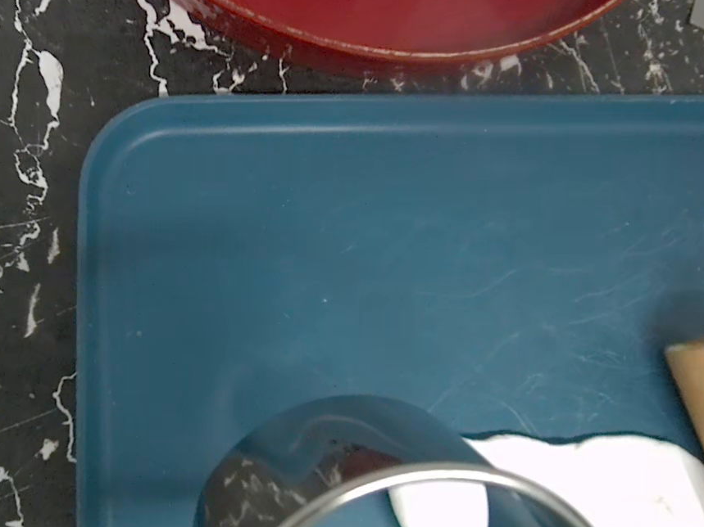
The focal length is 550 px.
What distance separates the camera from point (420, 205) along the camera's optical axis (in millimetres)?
233

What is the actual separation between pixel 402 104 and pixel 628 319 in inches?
4.65

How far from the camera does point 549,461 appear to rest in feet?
0.725

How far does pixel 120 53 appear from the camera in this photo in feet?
0.687

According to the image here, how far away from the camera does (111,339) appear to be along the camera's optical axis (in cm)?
18.0

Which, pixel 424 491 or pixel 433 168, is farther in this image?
pixel 433 168

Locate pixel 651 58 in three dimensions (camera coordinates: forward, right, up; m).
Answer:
(0.293, 0.127, 0.085)

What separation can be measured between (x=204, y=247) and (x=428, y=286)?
0.087 meters

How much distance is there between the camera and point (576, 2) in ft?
0.935

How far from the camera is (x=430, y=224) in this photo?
23.2 centimetres

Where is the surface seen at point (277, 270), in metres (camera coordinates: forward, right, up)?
(0.207, -0.030, -0.003)

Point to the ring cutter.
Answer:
[299,462]

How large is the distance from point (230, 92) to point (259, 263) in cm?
6.8

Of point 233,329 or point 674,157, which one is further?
point 674,157

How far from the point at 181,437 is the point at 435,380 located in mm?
95

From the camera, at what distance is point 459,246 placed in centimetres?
23.3

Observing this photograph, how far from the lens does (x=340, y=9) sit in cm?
24.6

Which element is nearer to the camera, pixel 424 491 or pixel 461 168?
pixel 424 491
